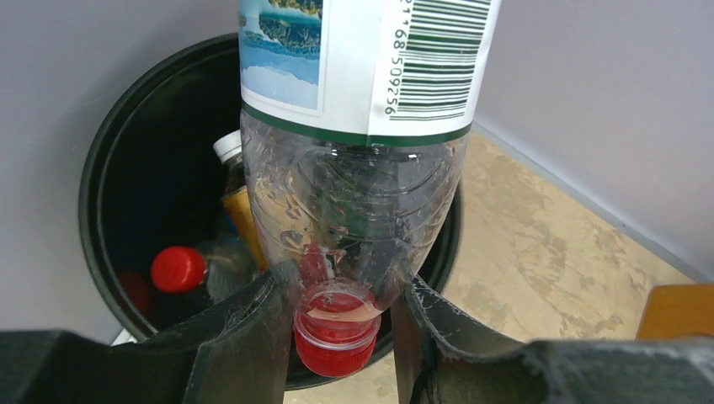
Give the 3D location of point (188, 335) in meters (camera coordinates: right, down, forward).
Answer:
(-0.035, 0.026, 0.072)

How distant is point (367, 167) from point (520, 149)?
58.3cm

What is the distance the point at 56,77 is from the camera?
18.7 cm

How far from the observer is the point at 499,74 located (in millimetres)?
501

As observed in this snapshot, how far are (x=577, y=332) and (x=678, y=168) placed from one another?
0.266 metres

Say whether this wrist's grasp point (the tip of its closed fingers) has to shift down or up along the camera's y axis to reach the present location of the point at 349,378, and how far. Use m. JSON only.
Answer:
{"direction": "down", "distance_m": 0.196}

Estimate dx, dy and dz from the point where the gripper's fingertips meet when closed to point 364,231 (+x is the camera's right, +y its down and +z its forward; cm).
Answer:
(0.8, -1.8, -6.0)

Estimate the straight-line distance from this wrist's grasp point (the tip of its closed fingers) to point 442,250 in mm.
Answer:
113

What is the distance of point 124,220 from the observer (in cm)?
23.4

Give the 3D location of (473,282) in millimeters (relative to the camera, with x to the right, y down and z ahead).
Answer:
(162, 111, 527)

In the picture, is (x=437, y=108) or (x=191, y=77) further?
(x=191, y=77)

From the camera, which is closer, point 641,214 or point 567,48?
point 567,48

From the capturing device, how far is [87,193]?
0.201 m

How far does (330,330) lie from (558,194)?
589 mm

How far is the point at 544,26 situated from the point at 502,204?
25.6cm

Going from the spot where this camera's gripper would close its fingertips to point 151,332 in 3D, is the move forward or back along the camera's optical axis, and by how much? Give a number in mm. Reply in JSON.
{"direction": "forward", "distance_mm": 53}

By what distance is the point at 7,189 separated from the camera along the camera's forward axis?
0.638 feet

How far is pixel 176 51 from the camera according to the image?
256 millimetres

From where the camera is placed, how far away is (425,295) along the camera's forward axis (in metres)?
0.101

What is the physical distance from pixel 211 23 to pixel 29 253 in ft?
0.657

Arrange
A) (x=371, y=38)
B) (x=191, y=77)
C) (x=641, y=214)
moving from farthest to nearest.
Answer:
(x=641, y=214), (x=191, y=77), (x=371, y=38)

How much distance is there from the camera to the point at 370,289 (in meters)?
0.101

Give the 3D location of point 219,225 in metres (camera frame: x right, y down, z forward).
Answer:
(-0.168, 0.023, 0.427)

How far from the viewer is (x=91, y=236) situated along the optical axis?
19.8 centimetres

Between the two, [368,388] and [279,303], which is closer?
[279,303]

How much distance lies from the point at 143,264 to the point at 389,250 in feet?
0.716

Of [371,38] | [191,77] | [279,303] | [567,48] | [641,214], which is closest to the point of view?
[371,38]
